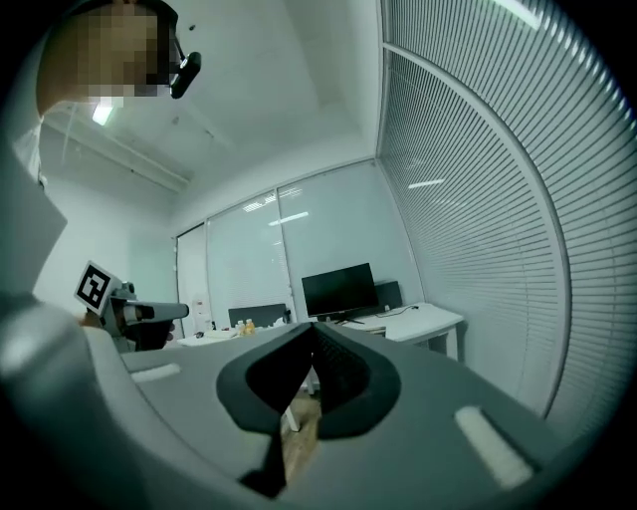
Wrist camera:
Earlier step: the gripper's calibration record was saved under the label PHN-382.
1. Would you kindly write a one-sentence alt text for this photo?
A fisheye view from a gripper shows a bright white office with desks, dark screens, glass panels and a person's partly blurred head at the upper left.
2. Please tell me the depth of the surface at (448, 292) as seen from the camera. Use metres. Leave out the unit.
0.79
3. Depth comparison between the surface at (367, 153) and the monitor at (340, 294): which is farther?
surface at (367, 153)
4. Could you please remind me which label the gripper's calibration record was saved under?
The calibration record was saved under the label PHN-382.
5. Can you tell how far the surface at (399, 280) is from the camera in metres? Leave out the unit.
1.24
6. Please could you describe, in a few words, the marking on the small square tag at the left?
Black-and-white blocky marker pattern
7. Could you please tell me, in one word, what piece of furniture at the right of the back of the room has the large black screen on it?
Table
